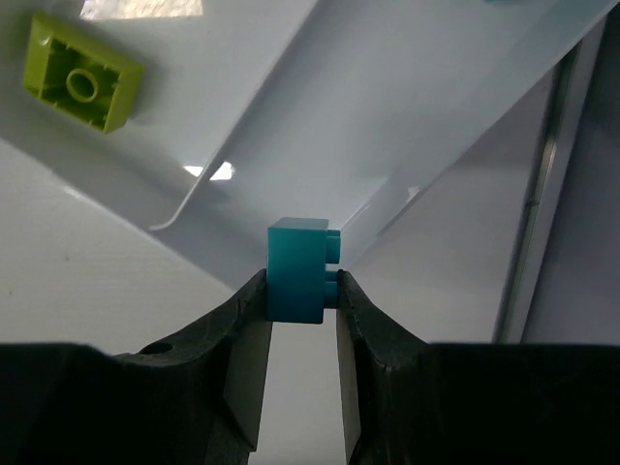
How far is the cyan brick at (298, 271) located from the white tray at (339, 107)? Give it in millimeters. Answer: 100mm.
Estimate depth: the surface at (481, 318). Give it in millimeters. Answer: 250mm.
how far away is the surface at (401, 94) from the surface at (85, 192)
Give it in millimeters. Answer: 155mm.
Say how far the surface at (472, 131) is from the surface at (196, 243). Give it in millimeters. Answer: 142mm.
